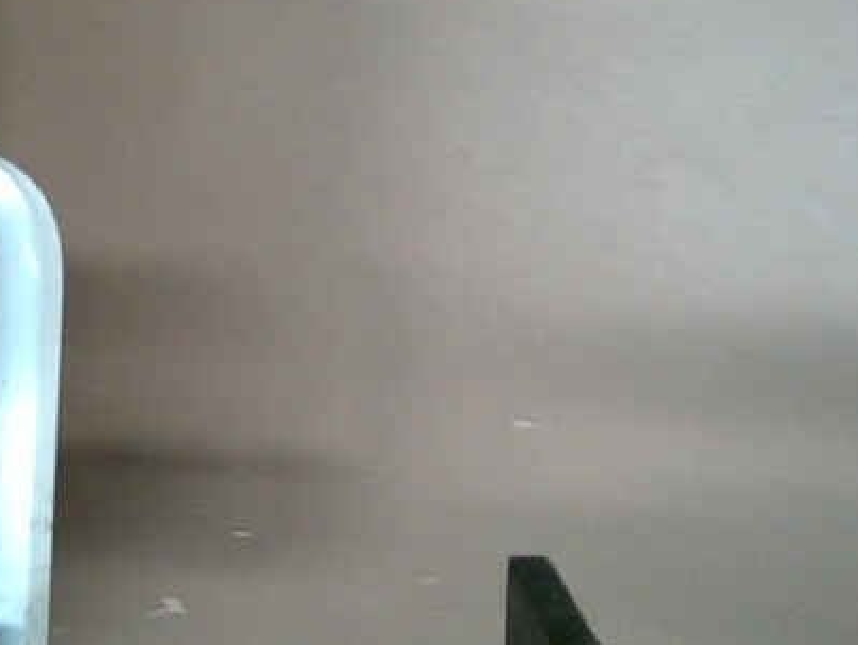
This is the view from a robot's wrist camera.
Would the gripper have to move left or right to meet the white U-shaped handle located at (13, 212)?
It's left for the white U-shaped handle located at (13, 212).

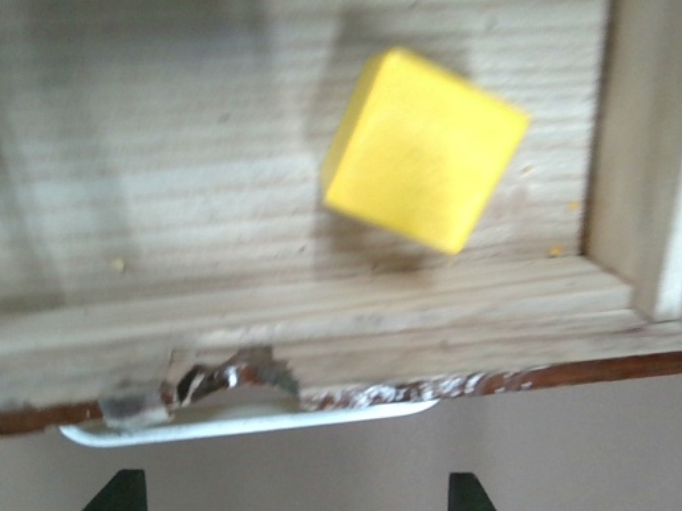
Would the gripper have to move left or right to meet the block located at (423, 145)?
It's right for the block located at (423, 145).

